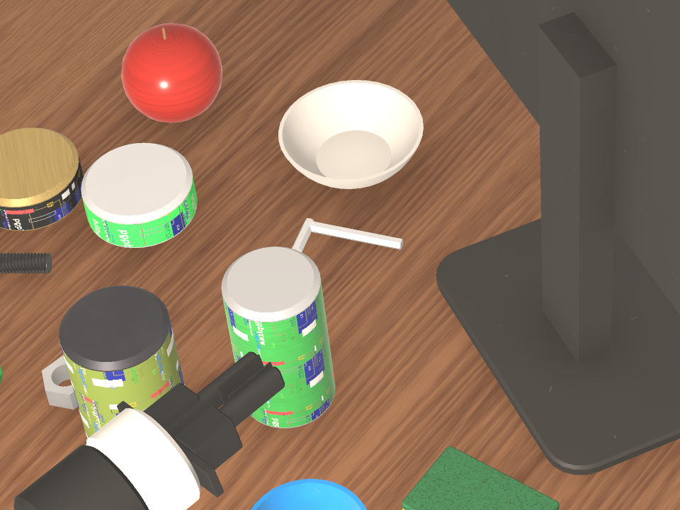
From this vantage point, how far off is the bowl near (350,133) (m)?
I'd estimate 1.61 metres.
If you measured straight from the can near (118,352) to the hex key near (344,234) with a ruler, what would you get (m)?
roughly 0.26 metres
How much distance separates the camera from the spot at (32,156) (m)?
1.58 metres.
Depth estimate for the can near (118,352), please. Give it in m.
1.34 metres from the camera.
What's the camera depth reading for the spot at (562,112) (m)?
The spot at (562,112) sits about 1.28 metres away.
